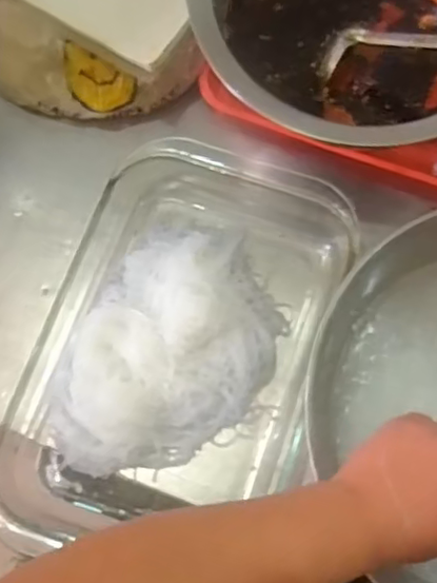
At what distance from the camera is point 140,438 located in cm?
58.6

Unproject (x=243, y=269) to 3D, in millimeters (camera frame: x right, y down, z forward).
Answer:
(25, -21, 632)

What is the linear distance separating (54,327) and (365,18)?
418 mm

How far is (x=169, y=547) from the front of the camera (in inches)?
13.01

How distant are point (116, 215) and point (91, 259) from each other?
0.163ft

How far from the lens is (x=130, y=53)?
616 millimetres

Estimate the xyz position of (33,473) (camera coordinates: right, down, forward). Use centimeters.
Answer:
(-16.3, 16.1, 59.9)

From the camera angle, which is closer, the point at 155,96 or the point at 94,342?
the point at 94,342

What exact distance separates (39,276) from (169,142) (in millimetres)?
180

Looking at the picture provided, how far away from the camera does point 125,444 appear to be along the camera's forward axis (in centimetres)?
58.4

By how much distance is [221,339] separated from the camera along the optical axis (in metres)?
0.600

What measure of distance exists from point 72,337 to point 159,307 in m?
0.088

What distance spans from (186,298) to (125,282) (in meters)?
0.069

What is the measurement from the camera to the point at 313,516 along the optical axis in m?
0.384

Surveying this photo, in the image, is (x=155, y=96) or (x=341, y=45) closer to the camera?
(x=341, y=45)

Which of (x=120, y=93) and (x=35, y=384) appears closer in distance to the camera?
(x=35, y=384)

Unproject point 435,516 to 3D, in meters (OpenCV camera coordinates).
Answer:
(0.134, 0.139, 0.397)

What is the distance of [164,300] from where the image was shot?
606 mm

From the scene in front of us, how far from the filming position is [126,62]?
2.047 ft

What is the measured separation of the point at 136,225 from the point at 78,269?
82 millimetres

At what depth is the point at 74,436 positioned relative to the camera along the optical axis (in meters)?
0.592
